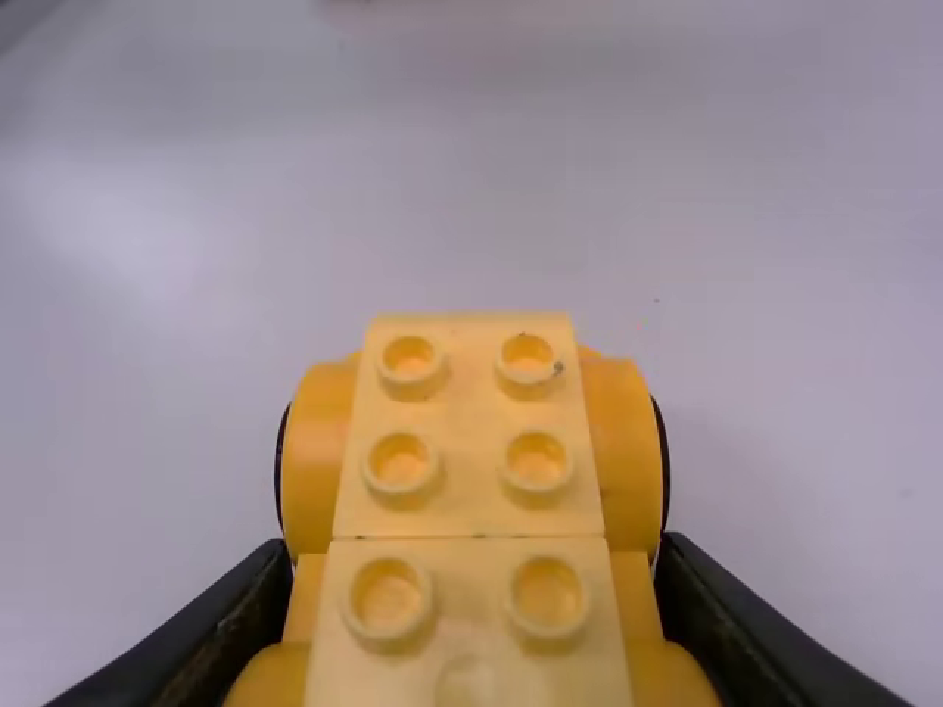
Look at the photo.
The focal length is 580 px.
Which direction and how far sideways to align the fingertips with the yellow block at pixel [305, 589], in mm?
From here, 23 millimeters left.
